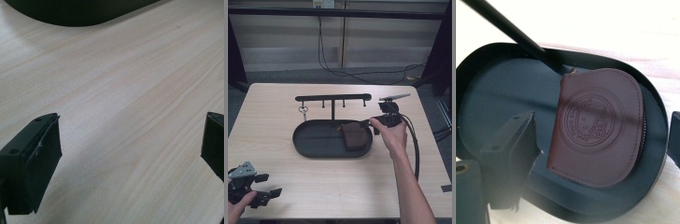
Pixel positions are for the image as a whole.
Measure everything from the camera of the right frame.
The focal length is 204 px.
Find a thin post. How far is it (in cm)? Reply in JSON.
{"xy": [508, 30], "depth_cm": 17.3}
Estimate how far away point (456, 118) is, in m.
0.290
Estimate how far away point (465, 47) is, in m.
0.346
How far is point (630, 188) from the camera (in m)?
0.181
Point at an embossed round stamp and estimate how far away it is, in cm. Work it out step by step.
Location: (596, 116)
Endpoints: (590, 95), (590, 145)
Size in pixels = 145 - 95 = 50 px
Actual size ~ 4.5 cm
Depth = focal length * actual size / size in pixels = 204 * 4.5 / 50 = 18.4 cm
